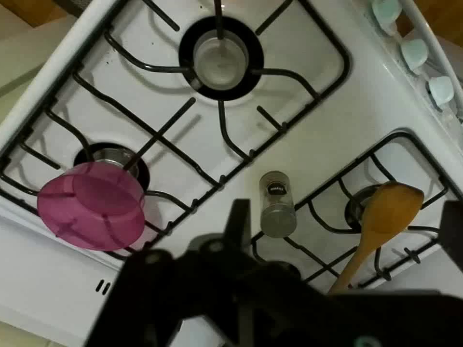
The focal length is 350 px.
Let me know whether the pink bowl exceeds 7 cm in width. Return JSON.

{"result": true}

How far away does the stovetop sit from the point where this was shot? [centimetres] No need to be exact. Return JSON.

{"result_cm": 46}

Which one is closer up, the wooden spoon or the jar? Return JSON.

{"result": "jar"}

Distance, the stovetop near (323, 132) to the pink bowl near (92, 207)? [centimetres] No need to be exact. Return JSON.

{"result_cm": 30}

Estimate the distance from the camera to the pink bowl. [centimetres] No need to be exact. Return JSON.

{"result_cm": 43}

